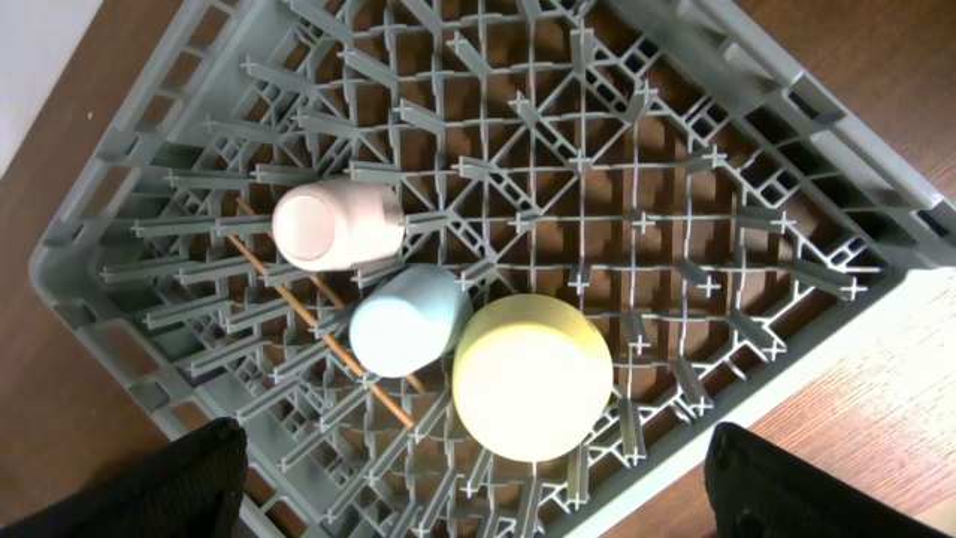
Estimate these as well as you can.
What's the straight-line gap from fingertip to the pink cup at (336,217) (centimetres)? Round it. About 25 centimetres
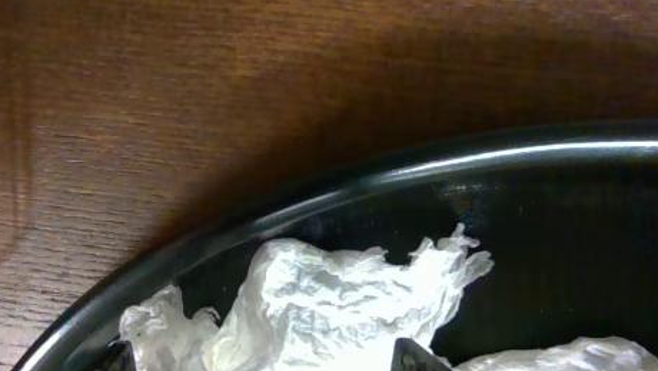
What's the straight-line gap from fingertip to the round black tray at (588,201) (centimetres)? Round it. About 8 centimetres
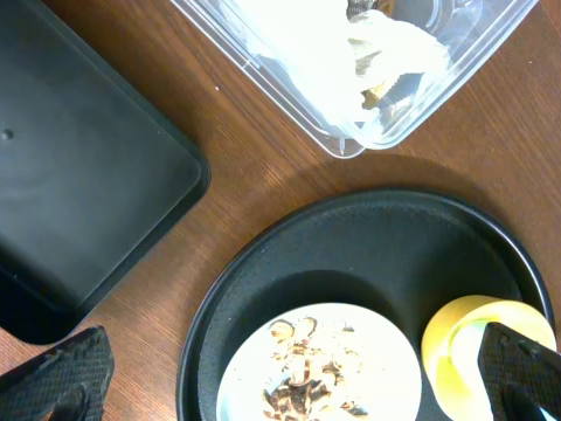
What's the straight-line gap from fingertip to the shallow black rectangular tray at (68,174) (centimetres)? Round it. About 27 centimetres
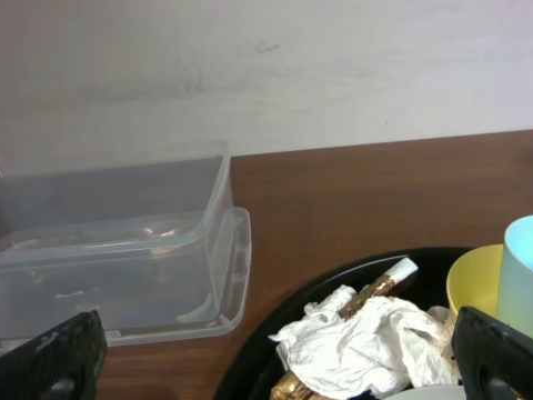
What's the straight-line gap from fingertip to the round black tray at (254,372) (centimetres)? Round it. About 18 centimetres
